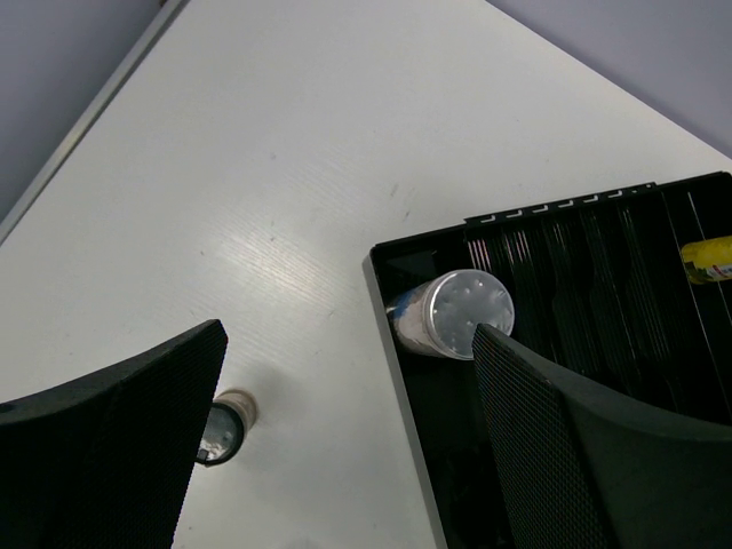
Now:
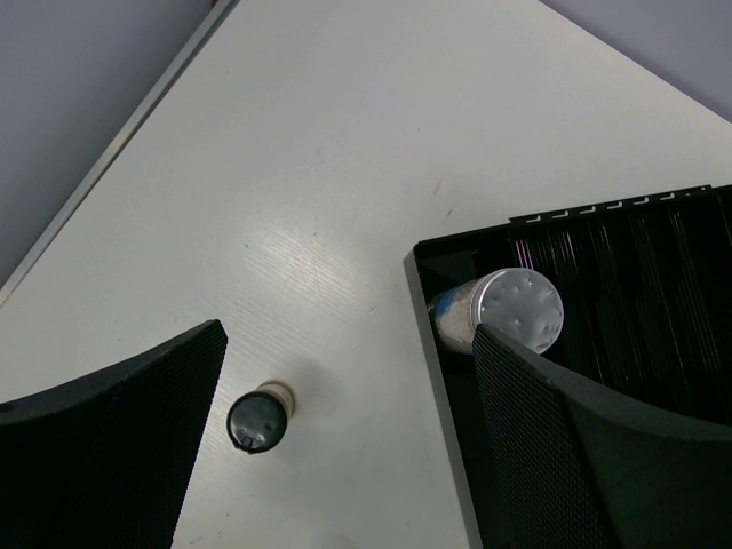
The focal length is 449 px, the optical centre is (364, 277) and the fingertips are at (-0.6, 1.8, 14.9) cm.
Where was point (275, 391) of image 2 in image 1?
[232, 401]
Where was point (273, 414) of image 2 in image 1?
[230, 425]
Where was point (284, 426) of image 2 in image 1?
[241, 435]
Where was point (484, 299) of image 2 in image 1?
[436, 301]
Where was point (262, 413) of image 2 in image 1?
[218, 424]
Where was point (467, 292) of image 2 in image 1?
[421, 294]
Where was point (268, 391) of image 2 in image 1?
[224, 402]
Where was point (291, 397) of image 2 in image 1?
[251, 405]
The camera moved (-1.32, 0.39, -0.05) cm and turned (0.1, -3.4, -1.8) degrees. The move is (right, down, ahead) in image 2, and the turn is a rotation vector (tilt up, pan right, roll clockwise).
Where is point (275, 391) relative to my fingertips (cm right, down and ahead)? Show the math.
Same point in image 1: (232, 401)
Lens distortion: small
Without the rotation = (232, 401) rotated by (-0.1, 3.4, 1.8) degrees = (257, 396)
Parallax in x = 257 - 275 = -18 px
Pixels from centre = 257 - 364 = -107 px
Depth = (focal length * move right - pixels from centre * move ahead) / parallax = (449 * (-1.32) - (-107) * (-0.05)) / (-18) = (-592.68 - 5.35) / (-18) = -598.03 / (-18) = 33.2 cm
Right of the camera = (x - centre x) * depth / focal length = (275 - 364) * 33.2 / 449 = -6.6 cm
Down from the camera = (y - centre y) * depth / focal length = (391 - 277) * 33.2 / 449 = 8.4 cm
Offset = (right, down, depth) - fingertips = (-6.6, 8.4, 33.2) - (-0.6, 1.8, 14.9) = (-6.0, 6.6, 18.3) cm
Between the fingers? no
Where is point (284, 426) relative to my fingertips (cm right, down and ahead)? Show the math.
Same point in image 1: (241, 435)
Lens distortion: small
Without the rotation = (241, 435) rotated by (-0.1, 3.4, 1.8) degrees = (264, 430)
Parallax in x = 264 - 284 = -20 px
Pixels from centre = 264 - 364 = -100 px
Depth = (focal length * move right - pixels from centre * move ahead) / parallax = (449 * (-1.32) - (-100) * (-0.05)) / (-20) = (-592.68 - 5) / (-20) = -597.68 / (-20) = 29.9 cm
Right of the camera = (x - centre x) * depth / focal length = (284 - 364) * 29.9 / 449 = -5.3 cm
Down from the camera = (y - centre y) * depth / focal length = (426 - 277) * 29.9 / 449 = 9.9 cm
Offset = (right, down, depth) - fingertips = (-5.3, 9.9, 29.9) - (-0.6, 1.8, 14.9) = (-4.7, 8.1, 15.0) cm
Between the fingers? no
